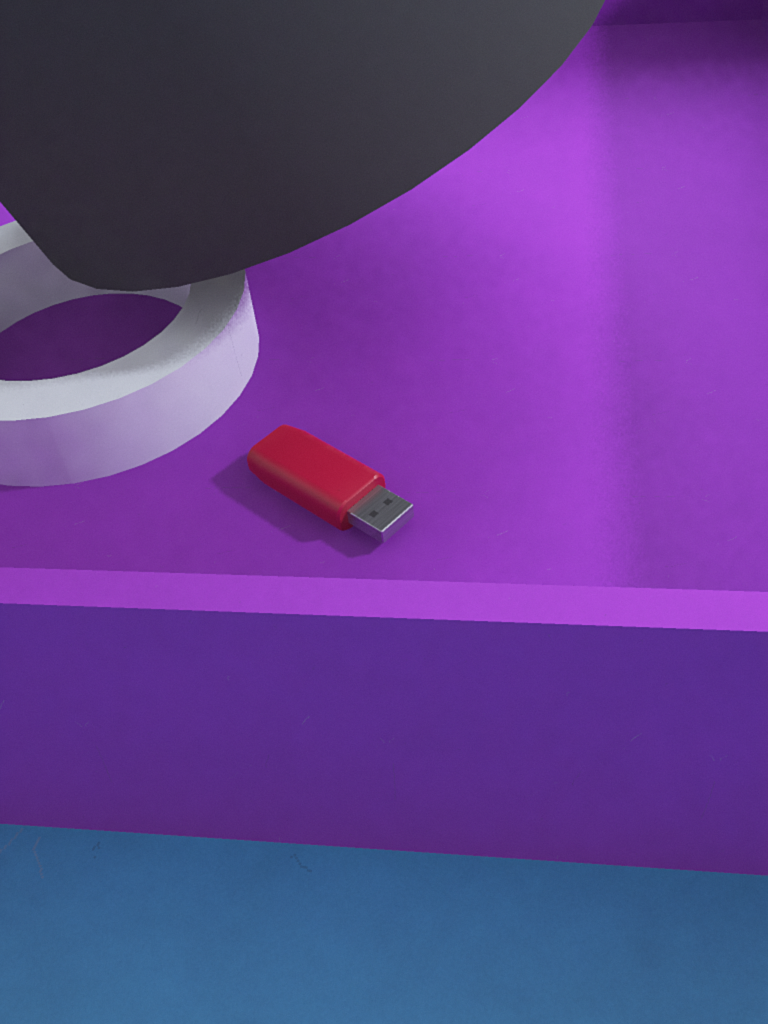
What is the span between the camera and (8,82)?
0.242 meters

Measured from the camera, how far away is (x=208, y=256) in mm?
269

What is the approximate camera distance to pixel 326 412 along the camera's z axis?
1.014 feet

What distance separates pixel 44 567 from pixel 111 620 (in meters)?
0.113

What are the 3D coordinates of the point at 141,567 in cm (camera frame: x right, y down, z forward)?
(-6.1, 1.4, 27.3)

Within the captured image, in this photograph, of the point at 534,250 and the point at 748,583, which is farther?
the point at 534,250

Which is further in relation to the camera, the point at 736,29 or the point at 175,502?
the point at 736,29

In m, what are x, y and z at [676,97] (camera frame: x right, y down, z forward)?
(0.115, -0.163, 0.425)

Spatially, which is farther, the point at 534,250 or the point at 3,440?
the point at 534,250

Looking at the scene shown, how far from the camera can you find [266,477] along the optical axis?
0.284 metres

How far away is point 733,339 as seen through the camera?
1.038ft

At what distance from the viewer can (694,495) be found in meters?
0.274

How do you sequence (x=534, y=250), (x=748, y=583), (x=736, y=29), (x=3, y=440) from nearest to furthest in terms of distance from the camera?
1. (x=748, y=583)
2. (x=3, y=440)
3. (x=534, y=250)
4. (x=736, y=29)

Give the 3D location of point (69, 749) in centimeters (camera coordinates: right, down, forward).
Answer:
(-5.9, 4.5, 20.3)

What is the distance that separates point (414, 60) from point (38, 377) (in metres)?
0.156

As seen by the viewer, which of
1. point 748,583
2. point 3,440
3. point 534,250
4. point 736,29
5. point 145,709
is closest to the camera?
point 145,709

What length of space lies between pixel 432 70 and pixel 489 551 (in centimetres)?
11.3

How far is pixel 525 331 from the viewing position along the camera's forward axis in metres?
0.328

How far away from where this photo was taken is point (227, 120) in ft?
0.790

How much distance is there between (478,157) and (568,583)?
210 mm

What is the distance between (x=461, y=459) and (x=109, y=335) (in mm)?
128

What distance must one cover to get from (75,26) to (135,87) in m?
0.017

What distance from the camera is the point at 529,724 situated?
0.588 feet
